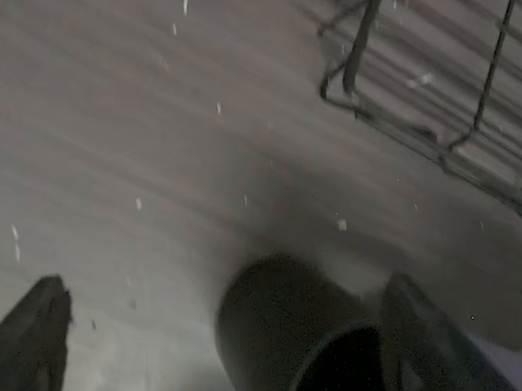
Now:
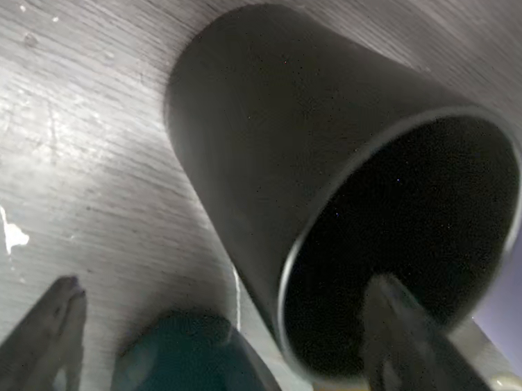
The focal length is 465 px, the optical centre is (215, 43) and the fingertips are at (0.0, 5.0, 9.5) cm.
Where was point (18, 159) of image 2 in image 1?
[126, 389]
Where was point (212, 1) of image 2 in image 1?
[238, 259]
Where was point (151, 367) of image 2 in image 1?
out of view
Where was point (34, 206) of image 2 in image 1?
out of view
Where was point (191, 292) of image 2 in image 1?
out of view
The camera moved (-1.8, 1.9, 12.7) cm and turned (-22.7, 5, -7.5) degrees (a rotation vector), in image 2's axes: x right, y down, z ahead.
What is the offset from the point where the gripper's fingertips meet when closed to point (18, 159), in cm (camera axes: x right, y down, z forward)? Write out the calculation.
In image 1: (126, 389)
Lens distortion: small
With the camera's turn undone = (126, 389) rotated by (22.7, -5, 7.5) degrees = (75, 149)
Shift in x = 75 - 18 = 57 px
Pixels from centre = 75 - 215 = -140 px
Depth = (focal length * move right - pixels from centre * move ahead) / shift = (465 * (-1.8) - (-140) * 12.7) / 57 = (-837 - (-1778)) / 57 = 941 / 57 = 16.5 cm
Right of the camera ≈ -7.0 cm
Down from the camera ≈ 3.9 cm
From the fingertips = (right, down, depth) - fingertips = (-7.0, 3.9, 16.5) - (0.0, 5.0, 9.5) = (-7.0, -1.1, 7.0) cm
Between the fingers? no
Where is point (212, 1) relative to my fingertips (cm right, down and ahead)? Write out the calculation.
In image 1: (238, 259)
Lens distortion: small, but non-square pixels can throw off triangulation
Estimated depth ≈ 17.3 cm
Right of the camera = (x - centre x) * depth / focal length = (212 - 215) * 17.3 / 465 = -0.1 cm
Down from the camera = (y - centre y) * depth / focal length = (1 - 43) * 17.3 / 465 = -1.6 cm
From the fingertips = (right, down, depth) - fingertips = (-0.1, -1.6, 17.3) - (0.0, 5.0, 9.5) = (-0.1, -6.6, 7.8) cm
Between the fingers? no
